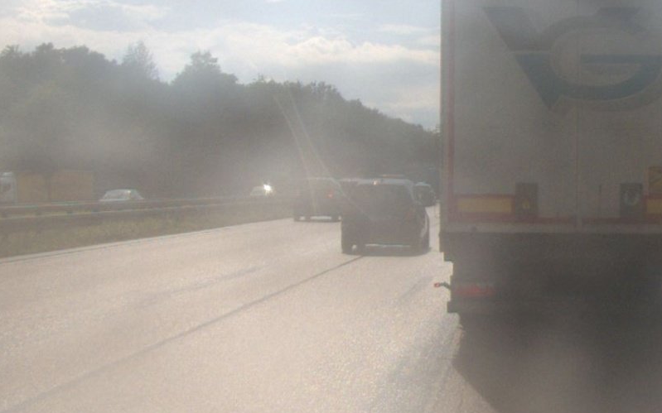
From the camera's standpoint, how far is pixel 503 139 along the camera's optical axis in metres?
12.0

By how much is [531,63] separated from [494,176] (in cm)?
104

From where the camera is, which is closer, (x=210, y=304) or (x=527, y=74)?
(x=527, y=74)

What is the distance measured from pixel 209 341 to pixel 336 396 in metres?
3.41

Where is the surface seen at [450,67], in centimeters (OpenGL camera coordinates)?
(108, 121, -1211)

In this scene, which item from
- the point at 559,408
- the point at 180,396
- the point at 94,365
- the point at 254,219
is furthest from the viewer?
the point at 254,219

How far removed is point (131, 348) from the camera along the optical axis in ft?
39.9

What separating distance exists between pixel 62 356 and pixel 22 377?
1192 mm

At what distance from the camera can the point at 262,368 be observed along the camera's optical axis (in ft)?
36.3

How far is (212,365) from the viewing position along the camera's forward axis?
443 inches

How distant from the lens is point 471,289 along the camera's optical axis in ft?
40.0

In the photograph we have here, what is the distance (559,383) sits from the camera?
10003 mm

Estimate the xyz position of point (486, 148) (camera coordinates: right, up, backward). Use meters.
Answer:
(1.41, 0.50, -12.08)

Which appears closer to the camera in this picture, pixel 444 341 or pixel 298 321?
pixel 444 341

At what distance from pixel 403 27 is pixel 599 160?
2124mm

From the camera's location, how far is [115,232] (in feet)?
112

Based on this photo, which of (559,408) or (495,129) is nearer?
(559,408)

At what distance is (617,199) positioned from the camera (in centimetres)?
1201

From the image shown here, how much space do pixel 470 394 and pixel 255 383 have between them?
5.65 ft

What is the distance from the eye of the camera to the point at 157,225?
3797 cm

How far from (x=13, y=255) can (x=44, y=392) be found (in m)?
17.8

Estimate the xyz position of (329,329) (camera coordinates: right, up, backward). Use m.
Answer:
(-0.01, -1.17, -13.48)

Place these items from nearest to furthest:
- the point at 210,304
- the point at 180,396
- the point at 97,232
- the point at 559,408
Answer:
the point at 559,408 < the point at 180,396 < the point at 210,304 < the point at 97,232
